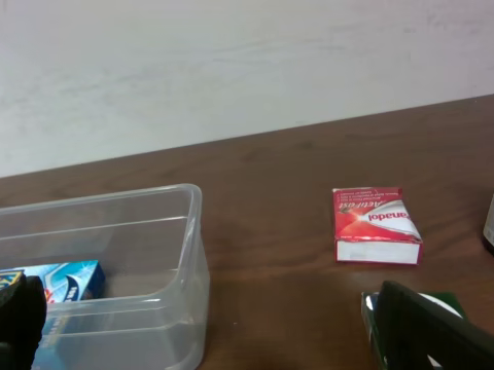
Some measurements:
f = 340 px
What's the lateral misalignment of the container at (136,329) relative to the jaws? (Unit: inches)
left by 1.8 inches
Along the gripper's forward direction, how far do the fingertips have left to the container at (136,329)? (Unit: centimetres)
about 8.1 centimetres
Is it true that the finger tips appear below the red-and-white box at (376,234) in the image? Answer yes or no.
yes
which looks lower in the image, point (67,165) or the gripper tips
the gripper tips
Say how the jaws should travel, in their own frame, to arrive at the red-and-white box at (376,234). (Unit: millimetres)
right by 146 millimetres / down by 92 millimetres / forward by 178 millimetres
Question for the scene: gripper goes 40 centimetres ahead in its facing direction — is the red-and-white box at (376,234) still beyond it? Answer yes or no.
no
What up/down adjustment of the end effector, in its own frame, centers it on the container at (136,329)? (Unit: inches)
down by 3.9 inches
